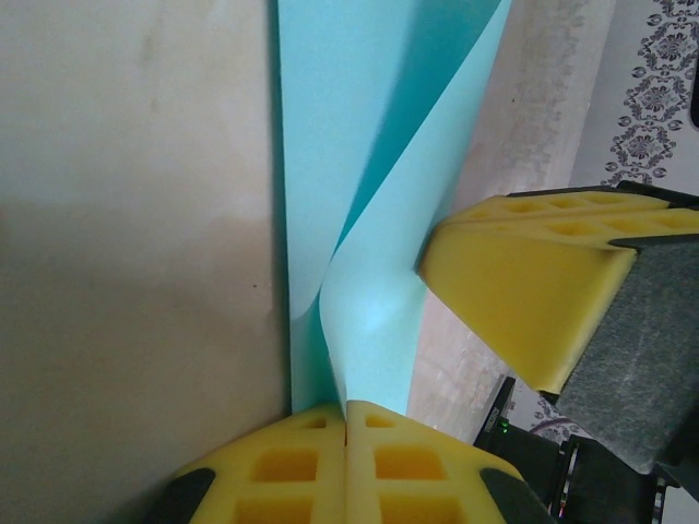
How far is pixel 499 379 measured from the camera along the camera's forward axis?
0.426 metres

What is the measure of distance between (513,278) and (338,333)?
0.039 m

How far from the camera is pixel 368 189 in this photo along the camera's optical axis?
8.2 centimetres

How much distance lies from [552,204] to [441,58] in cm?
5.3

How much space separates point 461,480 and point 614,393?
0.049 meters

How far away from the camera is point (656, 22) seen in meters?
0.520

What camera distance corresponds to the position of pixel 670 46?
520 millimetres

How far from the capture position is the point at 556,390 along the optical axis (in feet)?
0.289

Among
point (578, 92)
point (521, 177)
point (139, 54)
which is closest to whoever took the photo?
point (139, 54)

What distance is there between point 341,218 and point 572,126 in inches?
16.65

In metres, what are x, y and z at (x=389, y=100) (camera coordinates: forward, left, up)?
(0.079, -0.009, 0.030)

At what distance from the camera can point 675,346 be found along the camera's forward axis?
8.7cm

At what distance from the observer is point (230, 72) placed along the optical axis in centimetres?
5.2

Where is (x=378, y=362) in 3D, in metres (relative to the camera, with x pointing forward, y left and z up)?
(0.108, -0.009, -0.024)

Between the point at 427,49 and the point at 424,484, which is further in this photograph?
the point at 427,49

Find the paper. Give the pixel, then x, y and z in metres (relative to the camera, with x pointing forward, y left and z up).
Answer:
[371,218], at (0.085, -0.006, 0.009)

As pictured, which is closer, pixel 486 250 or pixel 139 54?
pixel 139 54

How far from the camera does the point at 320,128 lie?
67mm
